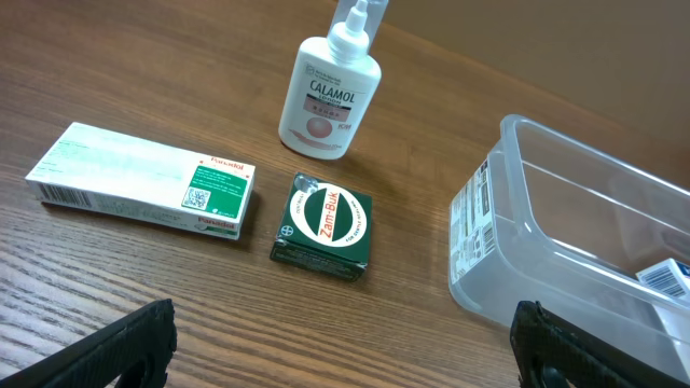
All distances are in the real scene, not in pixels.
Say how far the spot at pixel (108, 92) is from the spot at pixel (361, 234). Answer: Approximately 9.3 inches.
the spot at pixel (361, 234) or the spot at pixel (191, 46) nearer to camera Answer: The spot at pixel (361, 234).
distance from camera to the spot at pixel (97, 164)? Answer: Approximately 8.2 inches.
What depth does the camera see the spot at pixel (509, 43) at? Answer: Approximately 21.7 inches.
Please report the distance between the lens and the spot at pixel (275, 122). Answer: Approximately 12.7 inches.
